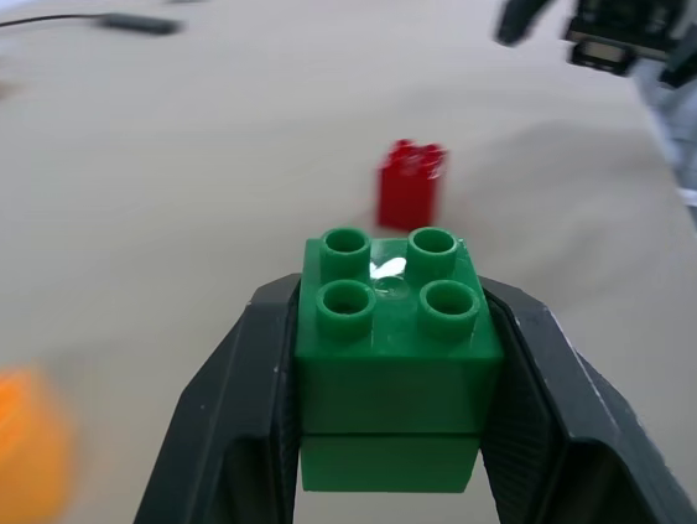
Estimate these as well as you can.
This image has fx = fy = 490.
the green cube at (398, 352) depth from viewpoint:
0.069 metres.
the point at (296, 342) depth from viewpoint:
0.071 metres.
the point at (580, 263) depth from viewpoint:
0.243 metres.
